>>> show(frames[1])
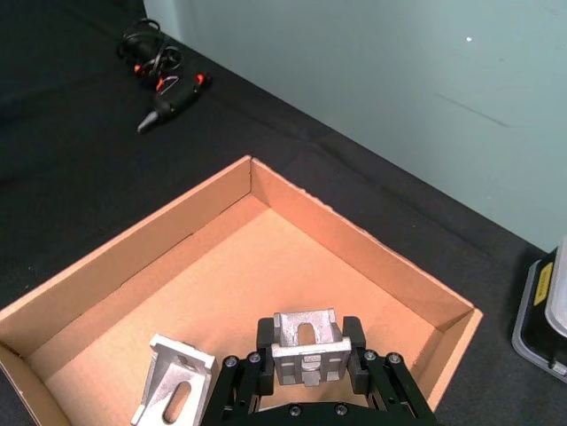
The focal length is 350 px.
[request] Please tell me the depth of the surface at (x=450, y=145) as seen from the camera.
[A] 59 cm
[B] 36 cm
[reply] [A] 59 cm
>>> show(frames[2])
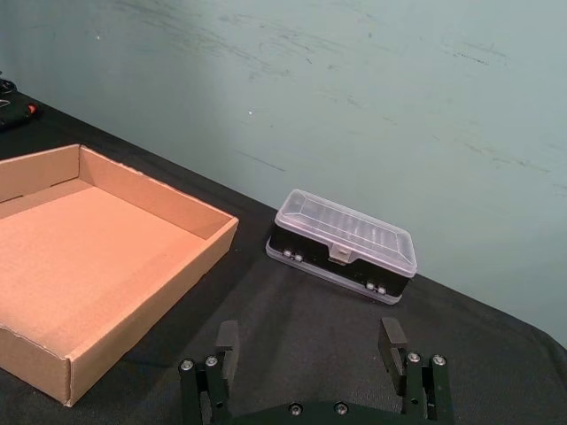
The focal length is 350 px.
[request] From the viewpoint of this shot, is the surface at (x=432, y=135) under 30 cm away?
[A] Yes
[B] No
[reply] [B] No
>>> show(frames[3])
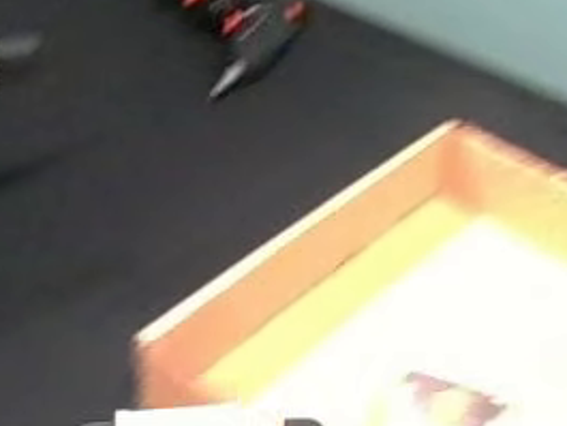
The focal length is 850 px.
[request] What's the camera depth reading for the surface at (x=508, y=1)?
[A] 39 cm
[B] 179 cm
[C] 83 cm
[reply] [C] 83 cm
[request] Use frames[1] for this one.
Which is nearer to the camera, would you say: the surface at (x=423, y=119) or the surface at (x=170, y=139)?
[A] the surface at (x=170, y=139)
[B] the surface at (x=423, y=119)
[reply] [A] the surface at (x=170, y=139)
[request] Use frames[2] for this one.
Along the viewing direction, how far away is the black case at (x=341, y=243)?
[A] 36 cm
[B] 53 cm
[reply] [A] 36 cm
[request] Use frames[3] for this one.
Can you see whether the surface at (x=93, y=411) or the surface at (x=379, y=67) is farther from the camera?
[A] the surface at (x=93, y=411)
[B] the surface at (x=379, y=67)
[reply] [B] the surface at (x=379, y=67)
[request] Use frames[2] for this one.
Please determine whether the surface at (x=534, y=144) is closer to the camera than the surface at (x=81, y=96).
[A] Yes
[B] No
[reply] [A] Yes
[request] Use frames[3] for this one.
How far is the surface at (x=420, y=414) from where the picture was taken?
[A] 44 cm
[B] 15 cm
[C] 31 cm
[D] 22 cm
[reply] [C] 31 cm
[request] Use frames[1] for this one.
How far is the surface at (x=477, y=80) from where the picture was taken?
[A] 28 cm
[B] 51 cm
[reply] [B] 51 cm
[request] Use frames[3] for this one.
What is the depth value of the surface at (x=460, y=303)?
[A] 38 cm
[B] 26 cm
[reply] [A] 38 cm
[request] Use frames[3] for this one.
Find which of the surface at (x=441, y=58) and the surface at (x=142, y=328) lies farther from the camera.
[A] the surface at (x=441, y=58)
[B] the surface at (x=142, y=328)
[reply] [A] the surface at (x=441, y=58)
